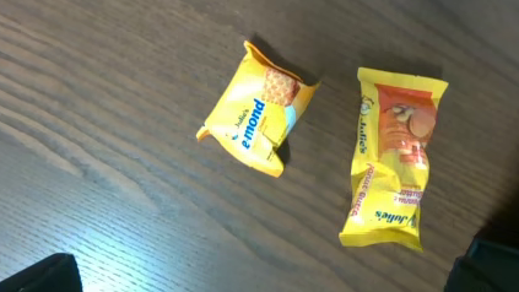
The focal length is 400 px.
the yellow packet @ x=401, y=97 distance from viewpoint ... 0.27 metres.
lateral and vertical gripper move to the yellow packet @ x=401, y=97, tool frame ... Right 0.10 metres, then down 0.02 metres.
